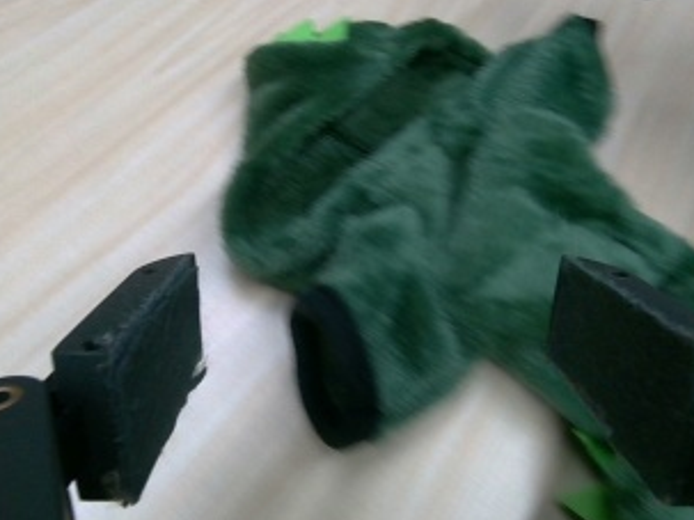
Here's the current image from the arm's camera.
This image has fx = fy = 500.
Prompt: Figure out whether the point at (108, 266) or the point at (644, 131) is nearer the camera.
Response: point at (108, 266)

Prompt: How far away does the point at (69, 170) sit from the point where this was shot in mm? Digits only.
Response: 202

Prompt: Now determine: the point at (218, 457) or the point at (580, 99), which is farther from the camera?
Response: point at (580, 99)

